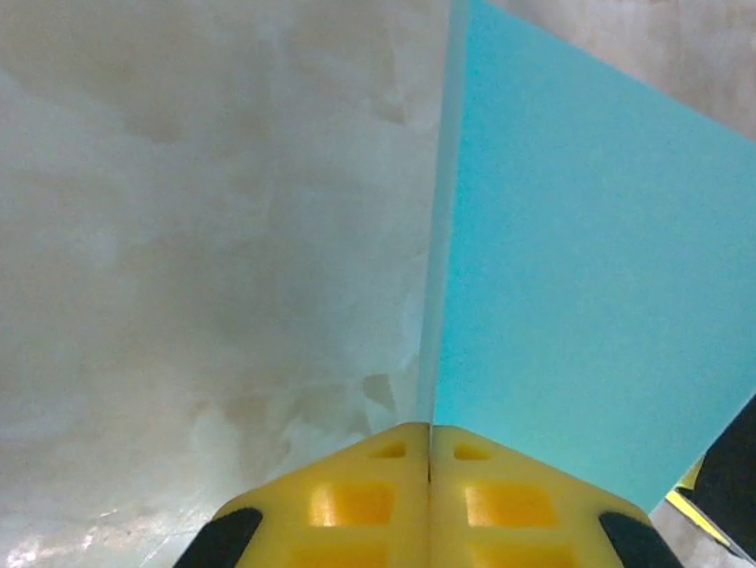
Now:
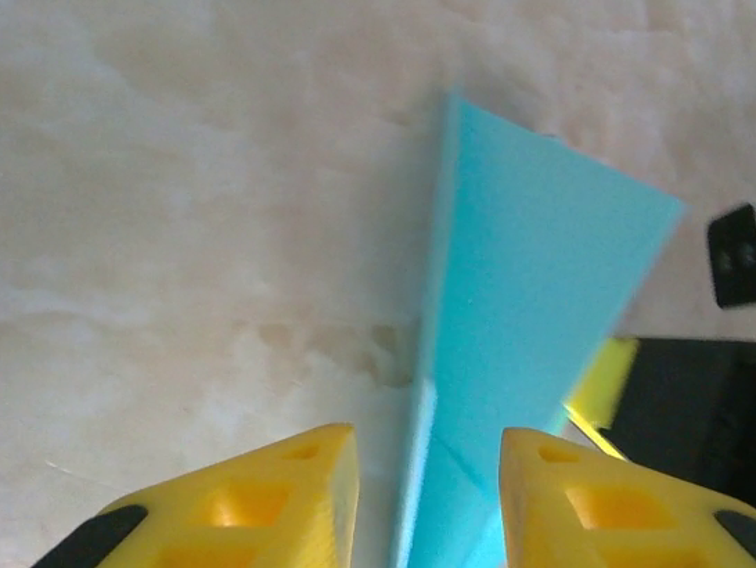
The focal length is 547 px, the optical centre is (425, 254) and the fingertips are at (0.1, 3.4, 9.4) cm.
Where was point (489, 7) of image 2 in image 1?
out of view
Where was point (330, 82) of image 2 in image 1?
[311, 68]
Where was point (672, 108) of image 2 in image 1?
[665, 85]
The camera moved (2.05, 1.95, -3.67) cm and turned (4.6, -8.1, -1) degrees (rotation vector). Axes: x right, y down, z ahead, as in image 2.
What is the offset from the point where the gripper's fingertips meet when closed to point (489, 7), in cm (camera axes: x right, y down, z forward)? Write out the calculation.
Same point in image 1: out of view, so can't triangulate
Estimated depth ≈ 19.2 cm
Right of the camera = (x - centre x) × depth / focal length = (489 - 425) × 19.2 / 547 = 2.2 cm
Down from the camera = (y - centre y) × depth / focal length = (7 - 254) × 19.2 / 547 = -8.7 cm
From the fingertips = (right, down, depth) - fingertips = (2.2, -8.7, 19.2) - (0.1, 3.4, 9.4) = (2.1, -12.1, 9.8) cm
Between the fingers? no
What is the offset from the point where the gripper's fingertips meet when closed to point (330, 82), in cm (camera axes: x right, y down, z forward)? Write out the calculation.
Same point in image 1: (311, 68)
Lens distortion: small
Without the rotation = (311, 68) rotated by (-4.6, 8.1, 1) degrees = (394, 118)
Disparity in x = 394 - 330 = 64 px
Pixels from centre = 394 - 425 = -31 px
Depth = (focal length × move right - pixels from centre × move ahead) / disparity = (547 × 2.05 - (-31) × (-3.67)) / 64 = (1121.35 - 113.77) / 64 = 1007.58 / 64 = 15.7 cm
Right of the camera = (x - centre x) × depth / focal length = (330 - 425) × 15.7 / 547 = -2.7 cm
Down from the camera = (y - centre y) × depth / focal length = (82 - 254) × 15.7 / 547 = -4.9 cm
From the fingertips = (right, down, depth) - fingertips = (-2.7, -4.9, 15.7) - (0.1, 3.4, 9.4) = (-2.8, -8.3, 6.3) cm
Between the fingers? no
